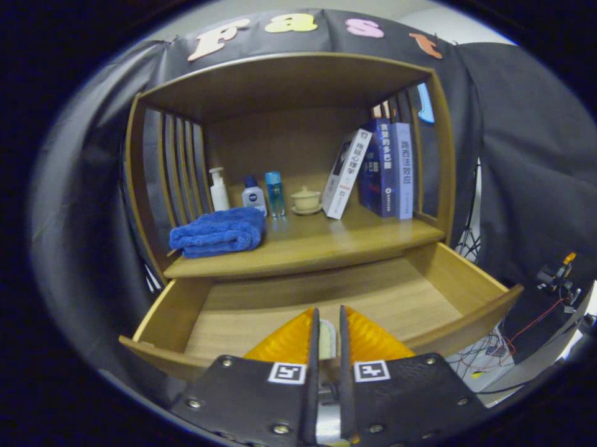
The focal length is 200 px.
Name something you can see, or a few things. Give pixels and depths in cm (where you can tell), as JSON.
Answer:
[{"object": "clear blue bottle", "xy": [275, 194]}, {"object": "folded blue towel", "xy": [219, 231], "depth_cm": 35.1}, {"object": "wooden cabinet", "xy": [295, 81], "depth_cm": 33.5}, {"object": "white pump bottle", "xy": [218, 189], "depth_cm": 53.6}, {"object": "worktop", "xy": [326, 242], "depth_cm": 36.0}, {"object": "little cream cup", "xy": [306, 200], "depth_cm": 53.2}]

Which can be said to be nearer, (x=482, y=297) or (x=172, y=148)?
(x=482, y=297)

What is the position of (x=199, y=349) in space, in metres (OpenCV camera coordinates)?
(-0.188, 0.246, 0.259)

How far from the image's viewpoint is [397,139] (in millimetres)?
376

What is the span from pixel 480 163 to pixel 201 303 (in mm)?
1363

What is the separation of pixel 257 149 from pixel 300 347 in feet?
2.044

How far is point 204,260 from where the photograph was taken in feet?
1.135

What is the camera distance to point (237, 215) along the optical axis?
1.396 feet

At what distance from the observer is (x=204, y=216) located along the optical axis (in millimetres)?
428

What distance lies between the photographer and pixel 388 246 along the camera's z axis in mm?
310

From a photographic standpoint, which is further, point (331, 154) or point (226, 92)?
point (331, 154)

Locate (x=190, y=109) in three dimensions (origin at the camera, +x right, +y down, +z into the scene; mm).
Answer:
(-288, -327, 379)

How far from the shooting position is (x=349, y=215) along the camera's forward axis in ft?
1.702

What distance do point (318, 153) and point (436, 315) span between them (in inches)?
23.12

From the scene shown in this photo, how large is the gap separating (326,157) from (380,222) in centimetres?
31.7

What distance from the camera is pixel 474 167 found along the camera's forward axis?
713mm

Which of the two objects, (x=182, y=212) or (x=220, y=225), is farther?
(x=182, y=212)

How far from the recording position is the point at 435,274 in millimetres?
324
